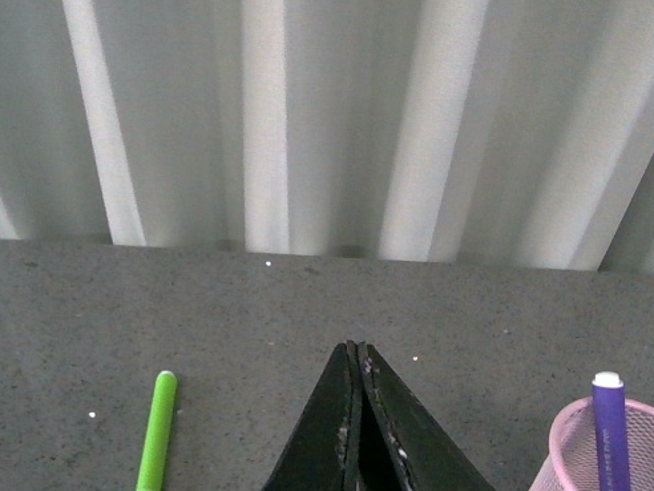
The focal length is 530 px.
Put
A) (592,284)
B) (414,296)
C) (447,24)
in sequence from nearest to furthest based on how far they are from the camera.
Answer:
(447,24)
(414,296)
(592,284)

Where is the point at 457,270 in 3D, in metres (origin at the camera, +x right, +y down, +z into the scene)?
(0.137, 0.027, 0.565)

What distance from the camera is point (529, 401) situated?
1.392 feet

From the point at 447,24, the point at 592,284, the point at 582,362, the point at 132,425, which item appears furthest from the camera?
the point at 592,284

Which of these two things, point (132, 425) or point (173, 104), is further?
point (173, 104)

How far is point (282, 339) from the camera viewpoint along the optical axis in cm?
45.8

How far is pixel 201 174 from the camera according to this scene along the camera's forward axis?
552 mm

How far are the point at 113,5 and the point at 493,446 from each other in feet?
1.457

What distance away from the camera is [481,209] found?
576mm

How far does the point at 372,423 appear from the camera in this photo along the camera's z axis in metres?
0.078

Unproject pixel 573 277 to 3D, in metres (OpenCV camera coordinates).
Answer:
(0.259, 0.034, 0.569)

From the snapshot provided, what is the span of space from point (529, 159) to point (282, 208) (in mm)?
258

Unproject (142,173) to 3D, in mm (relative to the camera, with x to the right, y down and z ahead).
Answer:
(-178, -69, 505)

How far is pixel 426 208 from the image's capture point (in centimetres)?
53.1

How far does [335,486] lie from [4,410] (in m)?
0.402

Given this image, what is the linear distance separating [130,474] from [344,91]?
0.353 m

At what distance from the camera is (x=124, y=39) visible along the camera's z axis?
0.431m

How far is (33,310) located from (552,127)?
1.701 ft

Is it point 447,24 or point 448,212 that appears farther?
point 448,212

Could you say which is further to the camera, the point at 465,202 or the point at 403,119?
the point at 465,202

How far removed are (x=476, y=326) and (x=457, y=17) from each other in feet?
0.867

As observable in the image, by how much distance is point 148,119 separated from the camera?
18.91 inches

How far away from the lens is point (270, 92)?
1.494ft
